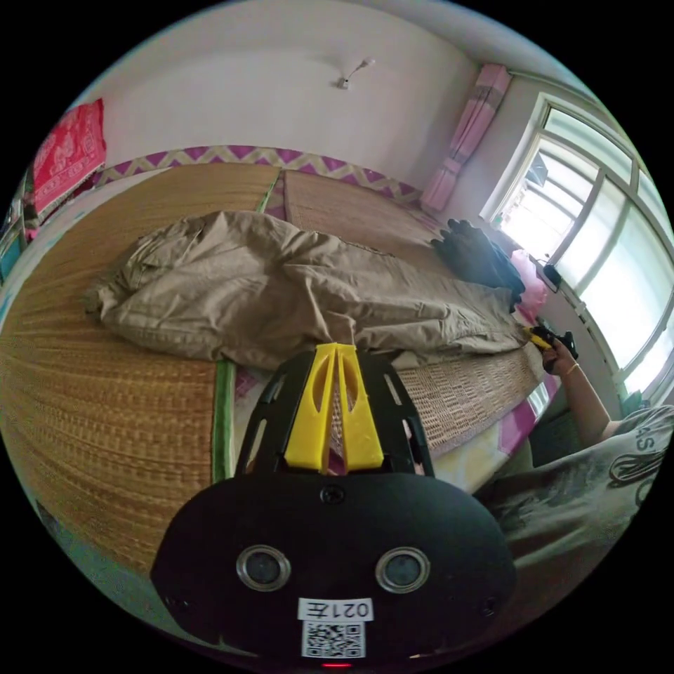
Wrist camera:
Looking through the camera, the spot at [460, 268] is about 0.717 metres away.
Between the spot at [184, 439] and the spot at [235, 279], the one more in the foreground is the spot at [184, 439].
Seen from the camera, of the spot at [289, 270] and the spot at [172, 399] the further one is the spot at [289, 270].
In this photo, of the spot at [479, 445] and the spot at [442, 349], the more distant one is the spot at [442, 349].
